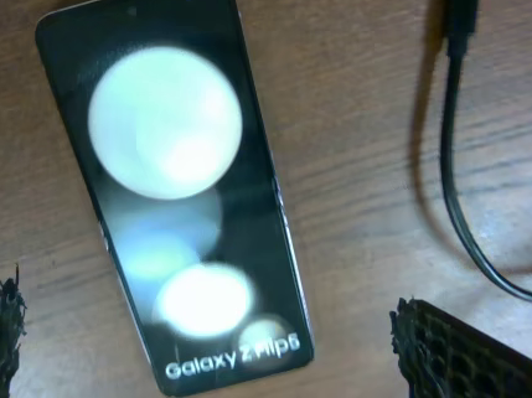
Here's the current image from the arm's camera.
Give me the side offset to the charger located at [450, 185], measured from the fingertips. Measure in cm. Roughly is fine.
9cm right
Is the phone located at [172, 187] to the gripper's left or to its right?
left
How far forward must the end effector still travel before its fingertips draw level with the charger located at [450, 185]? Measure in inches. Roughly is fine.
3in
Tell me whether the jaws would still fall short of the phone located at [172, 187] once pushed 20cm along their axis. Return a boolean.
false
